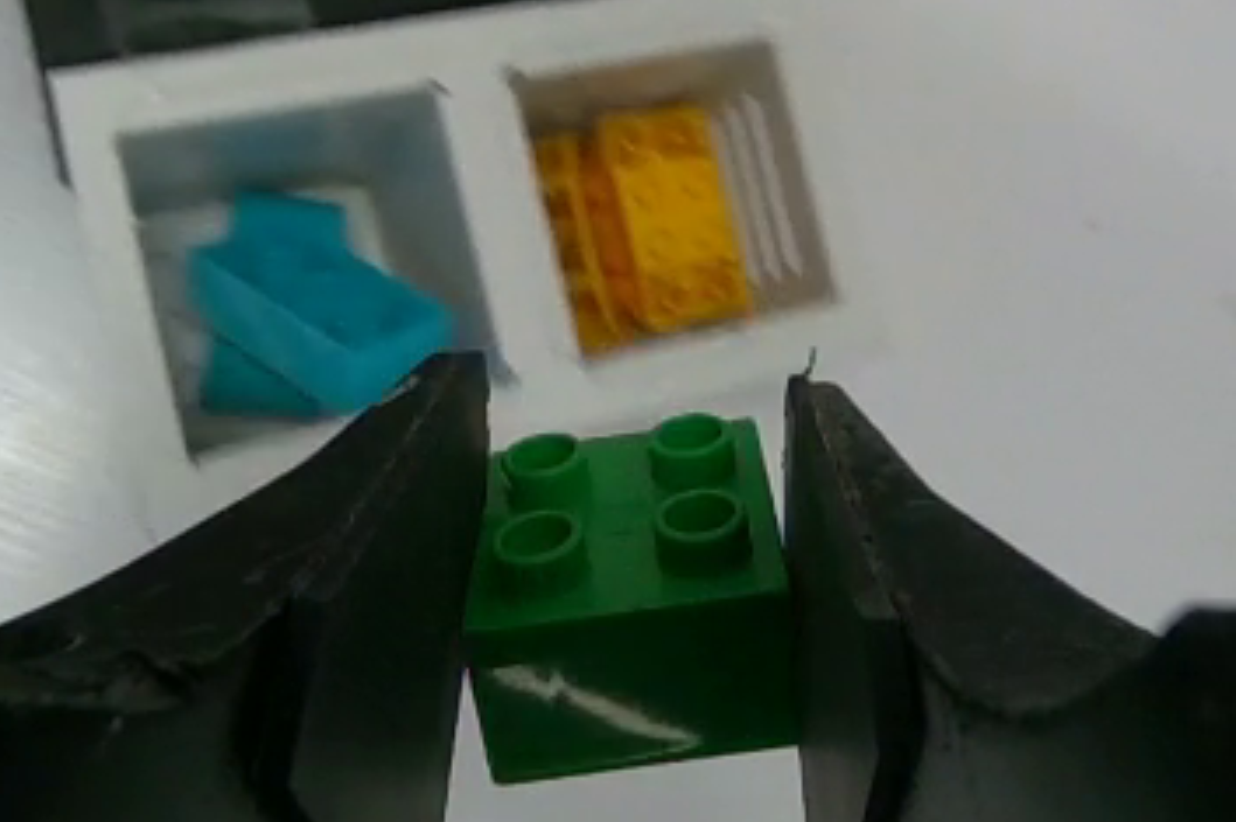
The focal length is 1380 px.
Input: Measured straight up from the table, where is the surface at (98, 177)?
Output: It's 12.8 cm up.
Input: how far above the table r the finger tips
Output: The tips are 30.8 cm up.
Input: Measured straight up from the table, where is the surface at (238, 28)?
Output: Its height is 12.9 cm.
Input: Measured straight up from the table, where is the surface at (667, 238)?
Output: Its height is 8.2 cm.
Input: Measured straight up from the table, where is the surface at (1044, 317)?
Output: Its height is 0.0 cm.
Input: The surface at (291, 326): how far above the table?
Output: Its height is 11.6 cm.
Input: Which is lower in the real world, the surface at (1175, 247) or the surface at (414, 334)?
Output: The surface at (1175, 247) is lower.
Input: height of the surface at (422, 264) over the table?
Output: Its height is 10.2 cm.
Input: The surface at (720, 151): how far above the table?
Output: Its height is 9.2 cm.
